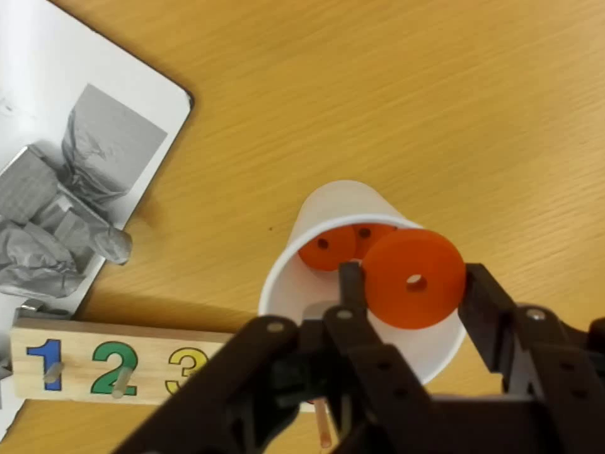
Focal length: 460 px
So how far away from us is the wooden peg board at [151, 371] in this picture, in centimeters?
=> approximately 29.6 cm
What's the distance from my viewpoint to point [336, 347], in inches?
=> approximately 4.3 in
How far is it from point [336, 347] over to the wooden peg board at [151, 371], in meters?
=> approximately 0.222 m
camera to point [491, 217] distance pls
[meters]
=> approximately 0.291 m
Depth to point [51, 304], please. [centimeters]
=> approximately 29.6 cm
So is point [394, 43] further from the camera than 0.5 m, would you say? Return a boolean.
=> false
